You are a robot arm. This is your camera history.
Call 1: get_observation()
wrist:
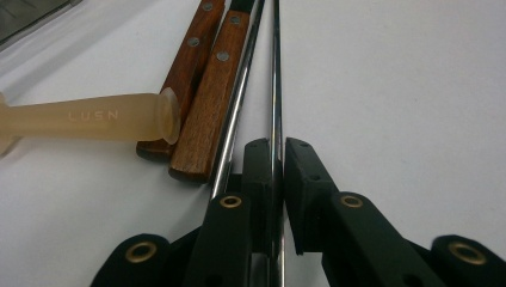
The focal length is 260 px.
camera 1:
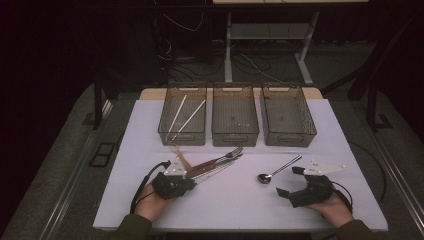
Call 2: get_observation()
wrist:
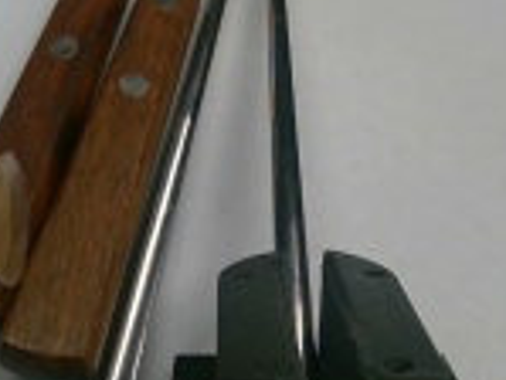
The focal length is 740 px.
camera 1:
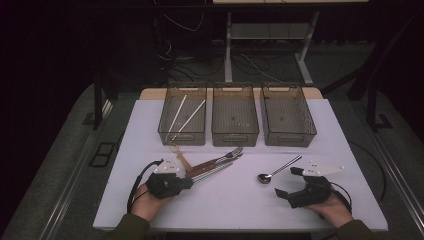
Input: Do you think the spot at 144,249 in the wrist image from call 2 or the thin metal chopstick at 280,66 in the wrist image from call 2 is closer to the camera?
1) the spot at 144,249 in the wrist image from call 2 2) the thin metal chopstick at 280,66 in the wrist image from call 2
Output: 1
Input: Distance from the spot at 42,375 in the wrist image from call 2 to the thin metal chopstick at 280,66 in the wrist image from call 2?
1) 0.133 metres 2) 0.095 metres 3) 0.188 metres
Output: 2
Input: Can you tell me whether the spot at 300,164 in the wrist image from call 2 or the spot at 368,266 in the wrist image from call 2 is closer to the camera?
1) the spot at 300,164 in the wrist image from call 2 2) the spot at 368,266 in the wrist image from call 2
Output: 2
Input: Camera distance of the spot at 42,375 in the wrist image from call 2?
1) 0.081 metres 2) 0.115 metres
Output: 2
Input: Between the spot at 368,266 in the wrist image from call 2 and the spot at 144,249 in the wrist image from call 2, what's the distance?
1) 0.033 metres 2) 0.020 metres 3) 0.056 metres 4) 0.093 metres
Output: 3
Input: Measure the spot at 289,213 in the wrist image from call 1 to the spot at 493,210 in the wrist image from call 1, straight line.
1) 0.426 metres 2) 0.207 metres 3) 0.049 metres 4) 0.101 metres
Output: 4
